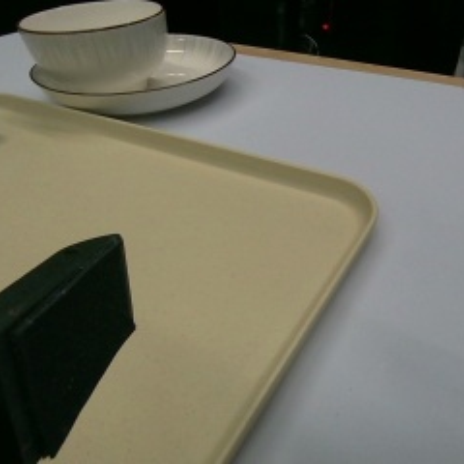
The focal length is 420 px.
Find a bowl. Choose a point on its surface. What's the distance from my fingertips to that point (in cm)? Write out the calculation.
Where the fingertips would meet: at (330, 256), depth ~ 11.2 cm
Bowl: at (93, 41), depth ~ 30.6 cm
Forward = object depth - fingertip depth = 30.6 - 11.2 = 19.4 cm
Right of the fingertips ~ -15.8 cm
Down from the fingertips ~ -14.6 cm
Distance = sqrt(forward**2 + right**2 + down**2) = sqrt(19.4**2 + (-15.8)**2 + (-14.6)**2) = 29.0 cm
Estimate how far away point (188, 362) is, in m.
0.165
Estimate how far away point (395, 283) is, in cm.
20.1
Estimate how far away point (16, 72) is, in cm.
43.3
